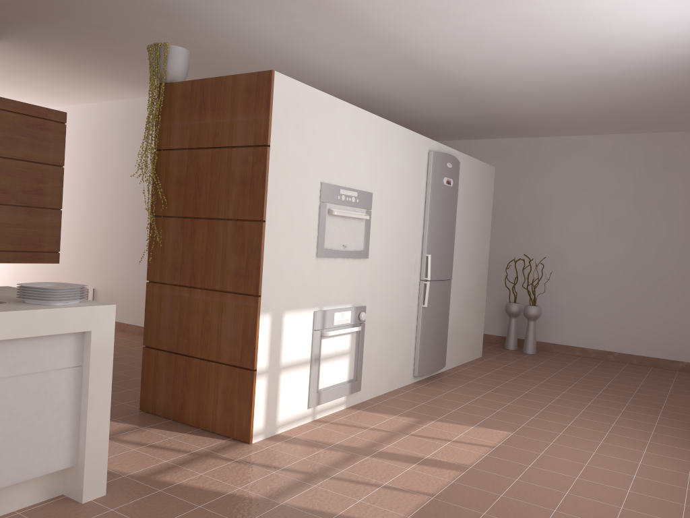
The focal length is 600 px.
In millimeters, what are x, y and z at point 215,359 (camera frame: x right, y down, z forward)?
(-723, 561, 3350)

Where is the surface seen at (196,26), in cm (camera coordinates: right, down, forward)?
(-100, -156, 402)

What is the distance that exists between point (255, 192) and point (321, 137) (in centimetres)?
62

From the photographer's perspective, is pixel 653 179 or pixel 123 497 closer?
pixel 123 497

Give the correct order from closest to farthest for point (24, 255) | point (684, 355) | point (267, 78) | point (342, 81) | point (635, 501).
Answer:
point (635, 501), point (267, 78), point (24, 255), point (342, 81), point (684, 355)

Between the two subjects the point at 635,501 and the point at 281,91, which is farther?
the point at 281,91

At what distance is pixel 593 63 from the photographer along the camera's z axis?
4.25m

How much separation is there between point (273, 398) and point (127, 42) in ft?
9.55

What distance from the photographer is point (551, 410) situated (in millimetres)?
4316

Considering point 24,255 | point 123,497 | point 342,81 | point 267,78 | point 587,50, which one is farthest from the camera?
point 342,81

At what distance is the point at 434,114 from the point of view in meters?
6.20

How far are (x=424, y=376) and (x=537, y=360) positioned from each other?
1.83m

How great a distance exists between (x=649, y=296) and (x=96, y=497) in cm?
587

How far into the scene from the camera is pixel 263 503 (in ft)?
8.24

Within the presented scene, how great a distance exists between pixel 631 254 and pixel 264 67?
439 centimetres

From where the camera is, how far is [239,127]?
10.7 feet

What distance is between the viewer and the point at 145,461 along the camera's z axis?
2888mm

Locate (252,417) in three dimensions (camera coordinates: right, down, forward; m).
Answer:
(-0.50, 0.85, 3.21)

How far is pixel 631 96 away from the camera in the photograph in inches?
199

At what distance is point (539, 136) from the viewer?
7016 mm

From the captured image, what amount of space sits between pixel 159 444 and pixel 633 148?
5752 millimetres

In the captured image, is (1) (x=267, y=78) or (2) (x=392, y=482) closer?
(2) (x=392, y=482)

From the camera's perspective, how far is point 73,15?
3963 mm
